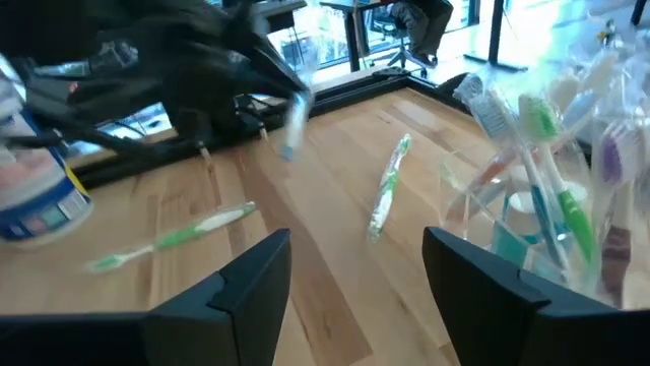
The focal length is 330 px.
the spot at <506, 304> distance from viewpoint (cm): 6.4
the spot at <437, 90> distance from viewpoint (cm): 59.1
the spot at <258, 164> distance from viewpoint (cm): 51.3
the spot at <174, 68> distance from viewpoint (cm): 24.7
the spot at <258, 108> distance from viewpoint (cm): 63.4
